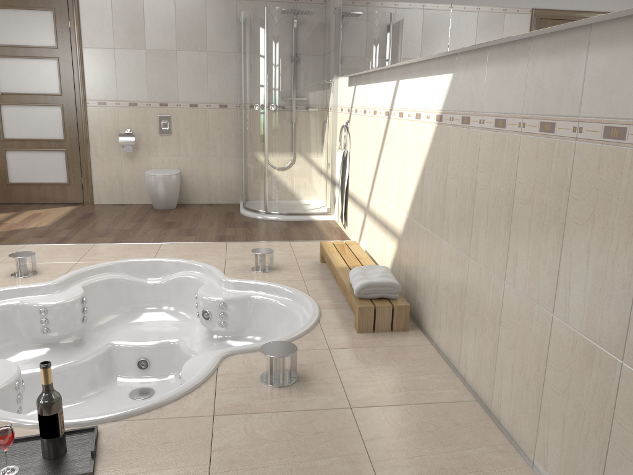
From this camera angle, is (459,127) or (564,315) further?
(459,127)

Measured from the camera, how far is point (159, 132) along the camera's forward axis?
5.70 meters

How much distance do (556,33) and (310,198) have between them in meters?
3.72

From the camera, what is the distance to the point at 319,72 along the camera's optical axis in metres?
4.94

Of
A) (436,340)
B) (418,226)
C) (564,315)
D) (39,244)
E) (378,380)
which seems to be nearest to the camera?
(564,315)

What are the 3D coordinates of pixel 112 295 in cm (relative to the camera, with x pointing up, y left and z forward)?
(-39, 136, 367)

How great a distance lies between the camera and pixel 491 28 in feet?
5.89

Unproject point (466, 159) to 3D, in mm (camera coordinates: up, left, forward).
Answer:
(313, -604, 2210)

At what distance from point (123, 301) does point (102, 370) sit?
53 centimetres

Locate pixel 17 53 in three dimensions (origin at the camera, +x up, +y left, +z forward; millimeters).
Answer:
(1800, 2925, 5366)

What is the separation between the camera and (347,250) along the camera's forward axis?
3.65 metres

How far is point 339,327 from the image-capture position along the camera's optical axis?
275 centimetres

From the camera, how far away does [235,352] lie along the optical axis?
2.43 metres

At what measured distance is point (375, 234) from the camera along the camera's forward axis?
3.70 meters

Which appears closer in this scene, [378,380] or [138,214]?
[378,380]

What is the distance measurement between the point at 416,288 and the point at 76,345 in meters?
2.07

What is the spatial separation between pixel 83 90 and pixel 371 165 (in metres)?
3.35

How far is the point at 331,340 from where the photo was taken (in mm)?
2599

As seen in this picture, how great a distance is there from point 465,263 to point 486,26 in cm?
91

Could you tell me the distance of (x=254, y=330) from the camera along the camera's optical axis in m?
3.36

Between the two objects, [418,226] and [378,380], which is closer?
[378,380]

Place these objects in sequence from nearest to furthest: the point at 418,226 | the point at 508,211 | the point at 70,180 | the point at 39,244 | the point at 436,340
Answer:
the point at 508,211 → the point at 436,340 → the point at 418,226 → the point at 39,244 → the point at 70,180

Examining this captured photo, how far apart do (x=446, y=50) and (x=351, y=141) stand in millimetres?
2276
